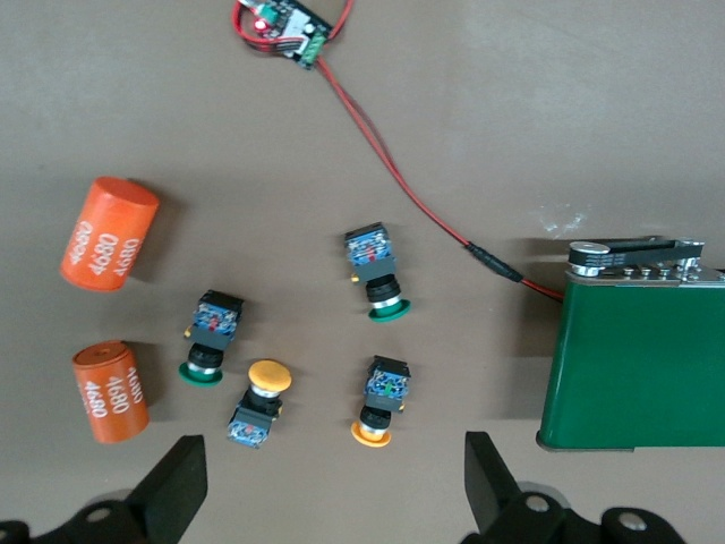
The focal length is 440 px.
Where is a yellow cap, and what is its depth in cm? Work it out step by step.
Location: (270, 374)
Edges: (251, 366), (289, 385)
Size in pixels = sqrt((289 - 251)**2 + (385 - 366)**2) = 42 px
Physical size ~ 3.9 cm
Depth = focal length * physical size / size in pixels = 440 * 3.9 / 42 = 40.9 cm
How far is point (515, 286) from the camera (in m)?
0.40
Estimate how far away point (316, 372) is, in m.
0.42
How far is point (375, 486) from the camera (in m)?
0.47
